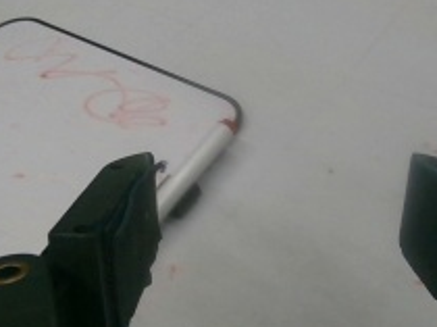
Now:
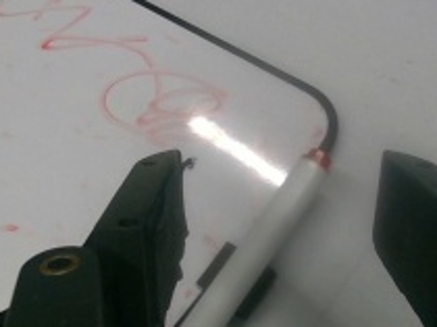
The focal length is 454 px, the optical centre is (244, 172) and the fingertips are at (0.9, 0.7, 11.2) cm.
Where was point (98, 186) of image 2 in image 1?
[82, 151]
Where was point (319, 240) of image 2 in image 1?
[228, 176]
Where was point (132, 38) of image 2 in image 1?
[106, 71]
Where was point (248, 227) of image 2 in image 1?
[183, 159]
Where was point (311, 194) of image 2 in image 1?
[222, 146]
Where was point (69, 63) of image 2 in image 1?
[61, 85]
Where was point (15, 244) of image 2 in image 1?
[23, 185]
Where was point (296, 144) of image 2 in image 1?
[215, 123]
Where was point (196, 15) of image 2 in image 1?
[151, 59]
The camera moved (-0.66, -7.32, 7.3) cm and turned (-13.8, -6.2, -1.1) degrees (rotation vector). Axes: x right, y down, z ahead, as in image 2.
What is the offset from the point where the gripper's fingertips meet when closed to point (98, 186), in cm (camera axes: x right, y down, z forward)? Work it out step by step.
Same point in image 1: (82, 151)
Lens distortion: small
Without the rotation = (82, 151) rotated by (13.8, 6.2, 1.1) degrees = (132, 38)
Parallax in y = 38 - 186 = -148 px
Pixels from centre = 38 - 172 = -134 px
Depth = (focal length * move down - pixels from centre * move ahead) / parallax = (454 * (-7.32) - (-134) * 7.3) / (-148) = (-3323.28 - (-978.2)) / (-148) = -2345.08 / (-148) = 15.8 cm
Right of the camera = (x - centre x) * depth / focal length = (98 - 244) * 15.8 / 454 = -5.1 cm
Down from the camera = (y - centre y) * depth / focal length = (186 - 172) * 15.8 / 454 = 0.5 cm
From the fingertips = (right, down, depth) - fingertips = (-5.1, 0.5, 15.8) - (0.9, 0.7, 11.2) = (-6.0, -0.2, 4.6) cm
Between the fingers? no
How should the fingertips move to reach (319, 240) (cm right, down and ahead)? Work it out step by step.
Same point in image 1: (228, 176)
Lens distortion: small
Without the rotation = (228, 176) rotated by (13.8, 6.2, 1.1) degrees = (279, 65)
Parallax in y = 65 - 240 = -175 px
Pixels from centre = 65 - 172 = -107 px
Depth = (focal length * move down - pixels from centre * move ahead) / parallax = (454 * (-7.32) - (-107) * 7.3) / (-175) = (-3323.28 - (-781.1)) / (-175) = -2542.18 / (-175) = 14.5 cm
Right of the camera = (x - centre x) * depth / focal length = (319 - 244) * 14.5 / 454 = 2.4 cm
Down from the camera = (y - centre y) * depth / focal length = (240 - 172) * 14.5 / 454 = 2.2 cm
From the fingertips = (right, down, depth) - fingertips = (2.4, 2.2, 14.5) - (0.9, 0.7, 11.2) = (1.5, 1.5, 3.3) cm
Between the fingers? no
